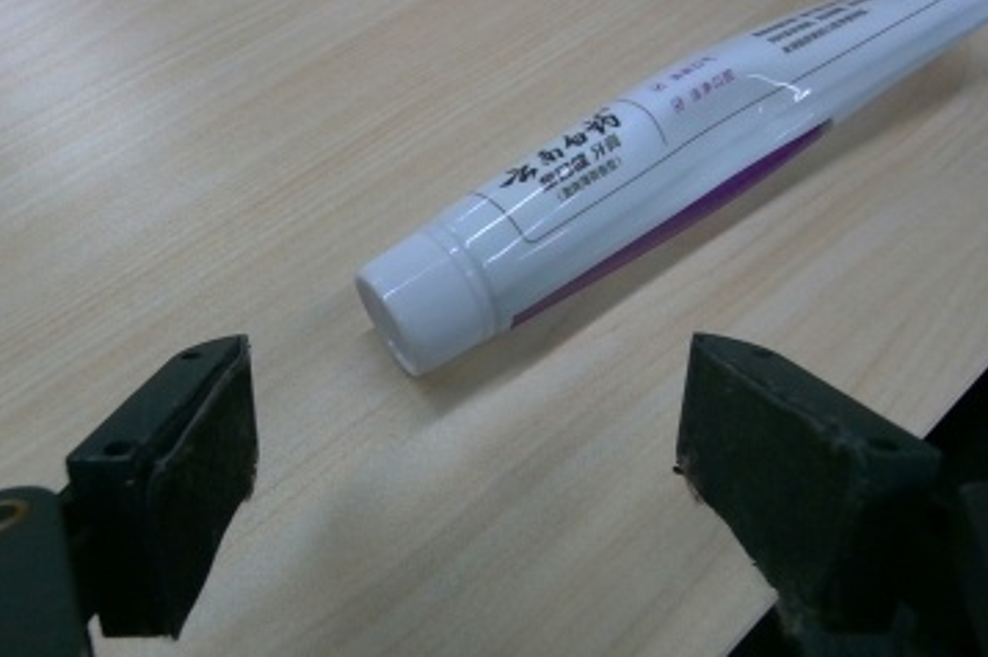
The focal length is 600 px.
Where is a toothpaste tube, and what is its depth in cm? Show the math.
Position in the image: (649, 172)
Edge pixels: (643, 84), (718, 206)
Apparent size = √((718 − 643)² + (206 − 84)²) = 143 px
Actual size ≈ 3.5 cm
Distance from the camera = focal length × actual size / apparent size = 600 × 3.5 / 143 = 14.7 cm
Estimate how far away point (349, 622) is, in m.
0.116
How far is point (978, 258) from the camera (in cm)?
14.7
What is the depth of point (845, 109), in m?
0.153
